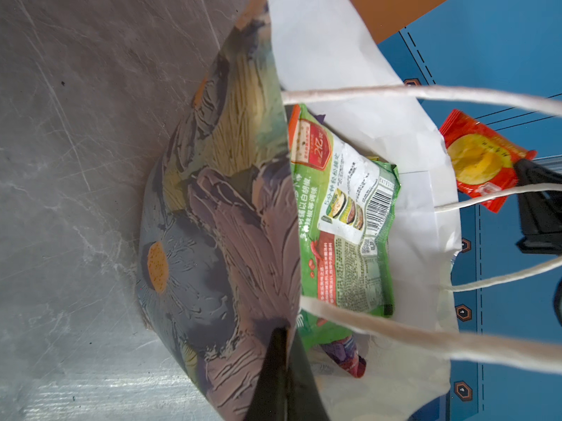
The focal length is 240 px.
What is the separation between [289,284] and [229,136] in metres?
0.053

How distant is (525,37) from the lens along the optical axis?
1.288 feet

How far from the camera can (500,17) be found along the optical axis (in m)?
0.370

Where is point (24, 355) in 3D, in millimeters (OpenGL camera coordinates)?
(-223, -118, -213)

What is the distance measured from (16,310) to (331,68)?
1.007ft

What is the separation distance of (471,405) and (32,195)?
1.061 m

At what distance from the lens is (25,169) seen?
0.713 feet

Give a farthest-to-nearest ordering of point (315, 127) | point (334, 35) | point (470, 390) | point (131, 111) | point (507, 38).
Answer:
1. point (470, 390)
2. point (507, 38)
3. point (131, 111)
4. point (315, 127)
5. point (334, 35)

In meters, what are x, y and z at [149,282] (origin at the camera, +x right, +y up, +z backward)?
(-0.106, -0.054, -0.194)

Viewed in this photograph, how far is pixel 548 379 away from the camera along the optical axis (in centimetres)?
59.7

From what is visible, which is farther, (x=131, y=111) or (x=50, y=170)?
(x=131, y=111)

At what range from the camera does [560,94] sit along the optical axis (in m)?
0.473

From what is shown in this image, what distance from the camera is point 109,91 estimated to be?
0.849 feet

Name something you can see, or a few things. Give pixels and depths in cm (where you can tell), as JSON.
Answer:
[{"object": "green snack packet", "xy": [344, 219], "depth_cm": 16.1}, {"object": "purple packet", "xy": [344, 350]}]

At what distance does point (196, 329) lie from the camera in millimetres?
136

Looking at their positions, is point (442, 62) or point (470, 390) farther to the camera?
point (470, 390)

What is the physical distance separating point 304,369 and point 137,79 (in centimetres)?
32.7

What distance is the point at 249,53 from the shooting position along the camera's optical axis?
71mm
